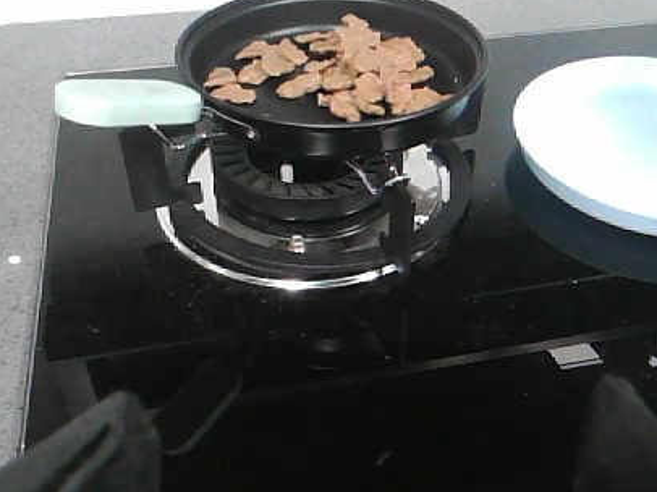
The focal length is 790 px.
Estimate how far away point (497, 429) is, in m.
0.35
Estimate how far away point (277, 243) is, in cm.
41.8
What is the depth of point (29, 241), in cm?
44.0
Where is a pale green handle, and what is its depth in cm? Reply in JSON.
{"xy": [84, 101], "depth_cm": 31.4}
